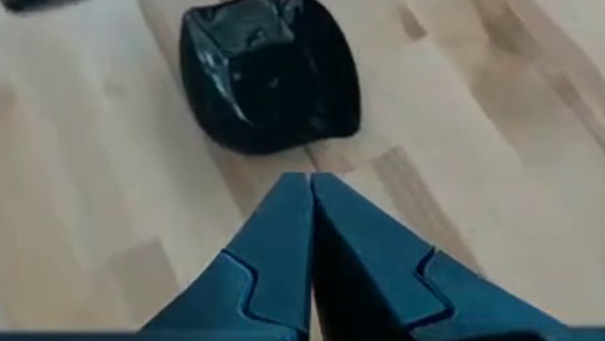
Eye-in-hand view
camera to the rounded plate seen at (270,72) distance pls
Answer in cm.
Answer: That's 30.4 centimetres.
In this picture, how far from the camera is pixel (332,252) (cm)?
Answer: 8.9 centimetres, roughly.
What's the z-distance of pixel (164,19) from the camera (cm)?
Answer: Somewhere near 34.9 centimetres.
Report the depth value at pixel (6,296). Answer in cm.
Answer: Looks like 32.0 centimetres.
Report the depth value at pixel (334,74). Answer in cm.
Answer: Its depth is about 30.3 centimetres.
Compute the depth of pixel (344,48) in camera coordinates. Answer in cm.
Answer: Its depth is about 30.5 centimetres.
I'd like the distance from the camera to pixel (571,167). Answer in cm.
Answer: The camera is 30.3 centimetres from pixel (571,167).
